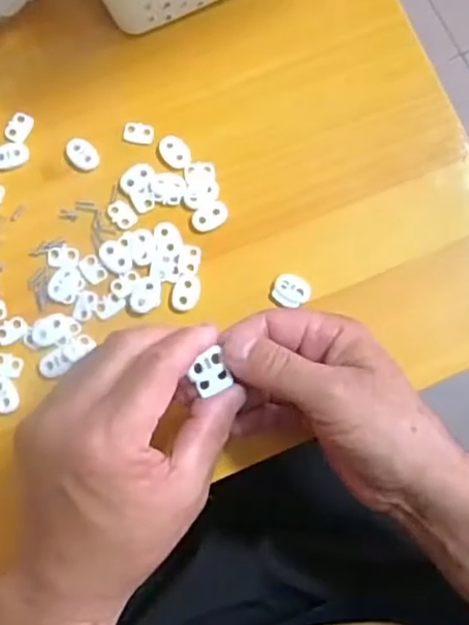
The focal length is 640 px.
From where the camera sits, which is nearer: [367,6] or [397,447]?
[397,447]

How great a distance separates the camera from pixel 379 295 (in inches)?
15.55

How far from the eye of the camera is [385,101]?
1.332 feet

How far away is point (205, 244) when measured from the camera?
399 mm

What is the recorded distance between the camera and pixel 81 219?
40.5cm

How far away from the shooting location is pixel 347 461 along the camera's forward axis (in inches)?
12.18

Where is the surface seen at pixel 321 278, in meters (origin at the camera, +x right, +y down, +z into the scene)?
(0.054, -0.021, 0.394)

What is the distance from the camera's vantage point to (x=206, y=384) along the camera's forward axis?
1.063 feet

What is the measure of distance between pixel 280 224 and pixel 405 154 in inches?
3.66

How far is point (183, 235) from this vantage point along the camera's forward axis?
0.399m

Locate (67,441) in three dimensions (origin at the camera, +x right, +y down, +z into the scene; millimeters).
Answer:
(-69, 53, 275)

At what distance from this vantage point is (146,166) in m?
0.405

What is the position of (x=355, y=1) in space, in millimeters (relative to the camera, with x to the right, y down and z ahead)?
(82, -210, 419)

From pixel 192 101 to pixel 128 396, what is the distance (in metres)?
0.217

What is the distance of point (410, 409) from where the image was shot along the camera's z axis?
306mm

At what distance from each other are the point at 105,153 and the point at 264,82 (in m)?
0.114

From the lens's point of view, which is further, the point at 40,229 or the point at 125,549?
the point at 40,229

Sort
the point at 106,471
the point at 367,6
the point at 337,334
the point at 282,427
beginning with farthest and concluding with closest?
the point at 367,6, the point at 282,427, the point at 337,334, the point at 106,471

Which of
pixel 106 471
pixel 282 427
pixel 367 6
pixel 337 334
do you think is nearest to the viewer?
pixel 106 471

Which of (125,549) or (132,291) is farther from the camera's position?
(132,291)

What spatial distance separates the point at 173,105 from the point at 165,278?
4.50 inches

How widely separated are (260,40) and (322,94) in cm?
5.6

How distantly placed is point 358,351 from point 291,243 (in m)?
0.102
